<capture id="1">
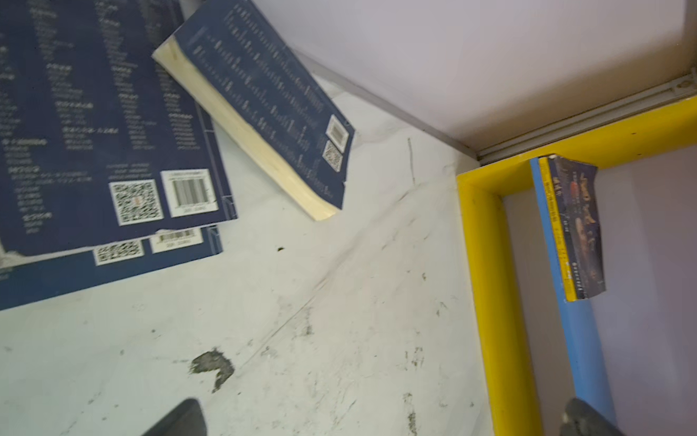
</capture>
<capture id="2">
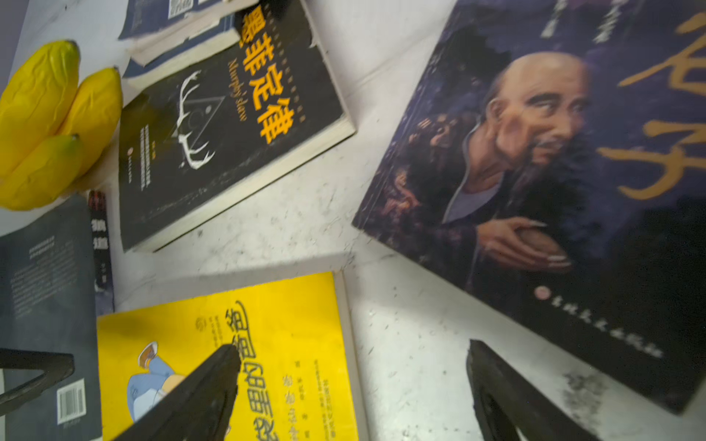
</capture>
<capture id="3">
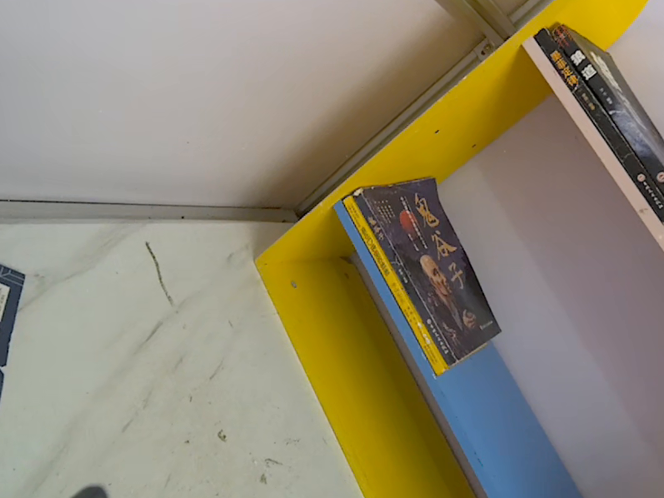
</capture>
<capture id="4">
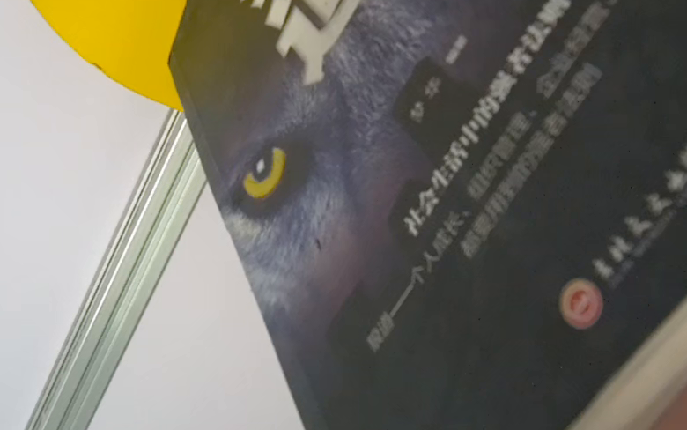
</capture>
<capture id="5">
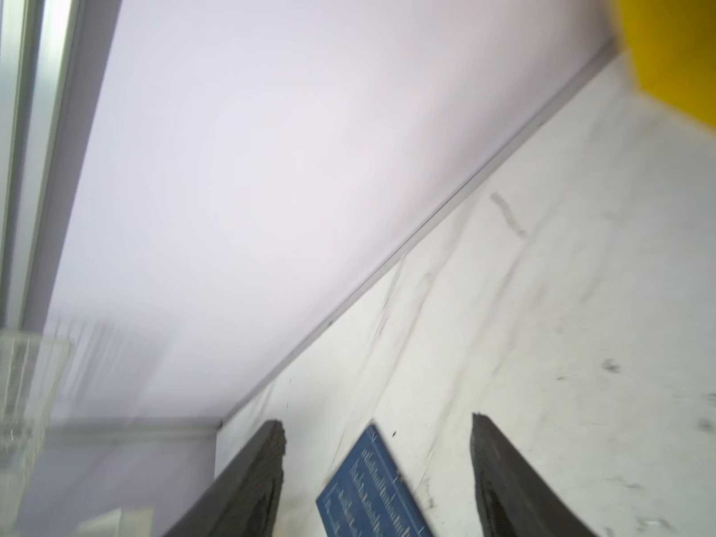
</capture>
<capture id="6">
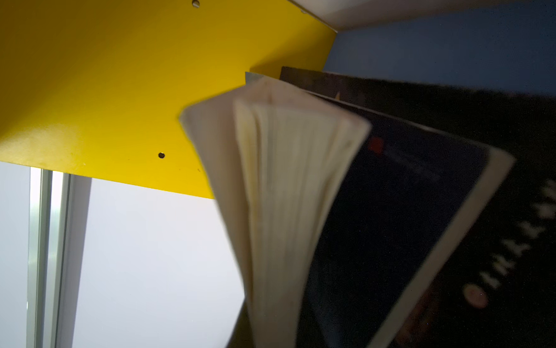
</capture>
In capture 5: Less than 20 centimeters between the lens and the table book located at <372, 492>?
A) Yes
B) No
B) No
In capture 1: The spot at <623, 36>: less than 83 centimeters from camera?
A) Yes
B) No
A) Yes
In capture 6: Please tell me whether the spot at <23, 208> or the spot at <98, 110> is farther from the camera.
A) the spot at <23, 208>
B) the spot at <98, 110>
A) the spot at <23, 208>
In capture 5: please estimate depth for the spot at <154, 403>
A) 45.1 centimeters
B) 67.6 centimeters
B) 67.6 centimeters
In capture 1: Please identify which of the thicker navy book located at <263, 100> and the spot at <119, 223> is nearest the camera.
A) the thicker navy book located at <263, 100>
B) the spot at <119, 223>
B) the spot at <119, 223>
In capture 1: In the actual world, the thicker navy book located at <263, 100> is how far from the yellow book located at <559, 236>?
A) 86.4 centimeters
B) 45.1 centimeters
B) 45.1 centimeters
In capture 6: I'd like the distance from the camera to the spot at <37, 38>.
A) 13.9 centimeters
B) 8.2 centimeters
A) 13.9 centimeters
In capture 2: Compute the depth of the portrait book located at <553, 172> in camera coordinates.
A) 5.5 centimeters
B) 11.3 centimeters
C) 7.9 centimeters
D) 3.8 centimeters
B) 11.3 centimeters
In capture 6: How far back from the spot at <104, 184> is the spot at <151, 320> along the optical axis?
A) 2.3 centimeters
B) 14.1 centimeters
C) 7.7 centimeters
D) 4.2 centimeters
B) 14.1 centimeters
